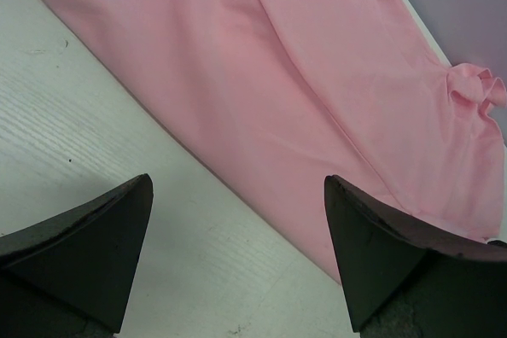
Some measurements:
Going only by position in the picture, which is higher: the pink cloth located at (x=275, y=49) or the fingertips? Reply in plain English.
In the picture, the pink cloth located at (x=275, y=49) appears higher than the fingertips.
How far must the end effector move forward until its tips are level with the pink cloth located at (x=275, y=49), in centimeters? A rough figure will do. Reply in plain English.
In the gripper's forward direction, the gap from the tips to the pink cloth measures 16 cm.
